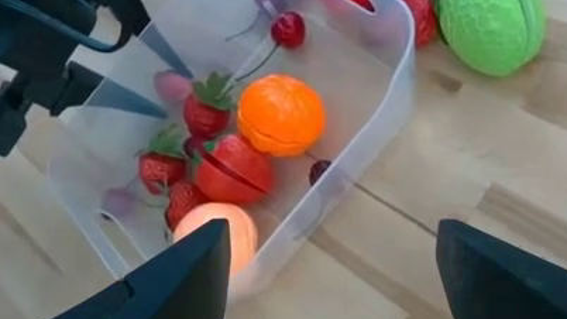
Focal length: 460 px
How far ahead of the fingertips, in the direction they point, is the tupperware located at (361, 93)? Approximately 20cm
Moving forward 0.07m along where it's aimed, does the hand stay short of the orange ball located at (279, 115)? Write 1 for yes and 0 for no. 1
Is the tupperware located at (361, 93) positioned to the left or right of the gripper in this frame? Right
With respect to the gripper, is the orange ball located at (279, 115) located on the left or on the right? Left
